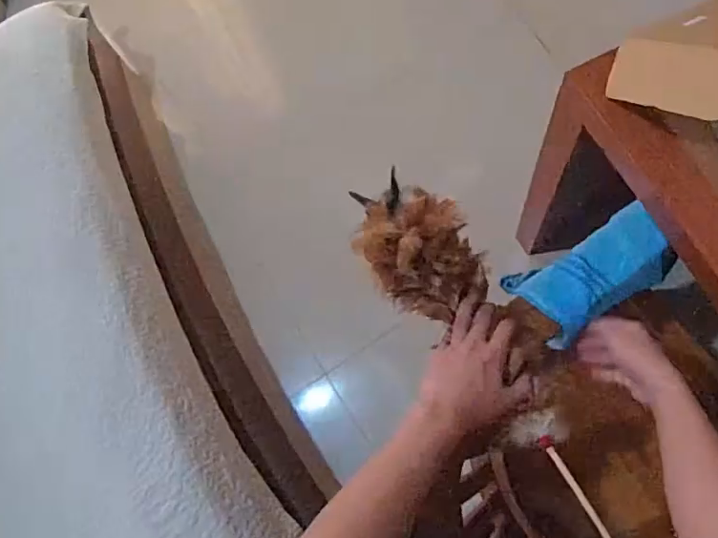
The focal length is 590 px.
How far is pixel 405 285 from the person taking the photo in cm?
60.9

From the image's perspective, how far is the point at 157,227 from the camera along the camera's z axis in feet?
4.23

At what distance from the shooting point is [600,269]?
2.115ft

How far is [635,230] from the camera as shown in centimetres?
65.6

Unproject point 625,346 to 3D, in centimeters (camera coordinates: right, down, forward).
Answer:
(26.8, 7.9, 54.8)

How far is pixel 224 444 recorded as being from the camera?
1.01 meters

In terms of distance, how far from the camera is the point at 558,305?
0.64 m

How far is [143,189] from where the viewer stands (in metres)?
1.35

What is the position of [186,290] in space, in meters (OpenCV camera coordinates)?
(-0.376, 0.042, 1.227)

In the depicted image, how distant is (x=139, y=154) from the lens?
1.46 m

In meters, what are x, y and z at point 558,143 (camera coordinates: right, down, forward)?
(0.289, -0.189, 0.820)

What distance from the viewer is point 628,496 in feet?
2.94
